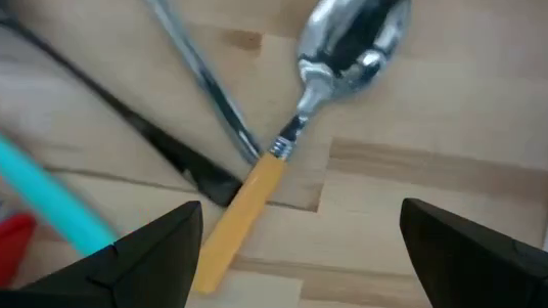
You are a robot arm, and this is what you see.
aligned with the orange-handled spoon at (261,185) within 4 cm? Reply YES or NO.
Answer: YES
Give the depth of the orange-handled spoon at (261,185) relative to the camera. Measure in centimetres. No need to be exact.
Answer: 17
